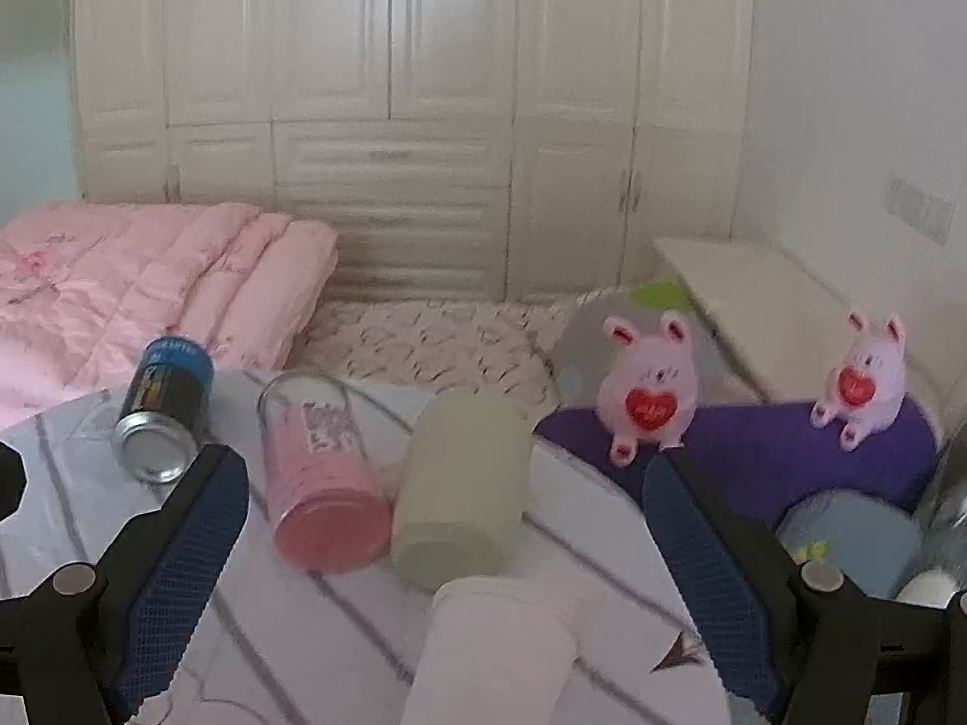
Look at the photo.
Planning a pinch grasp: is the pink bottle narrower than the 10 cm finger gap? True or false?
True
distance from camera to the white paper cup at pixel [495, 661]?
About 21.8 cm
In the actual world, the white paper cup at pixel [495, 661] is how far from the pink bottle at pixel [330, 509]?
About 13.0 cm
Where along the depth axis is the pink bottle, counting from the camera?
About 31.3 cm
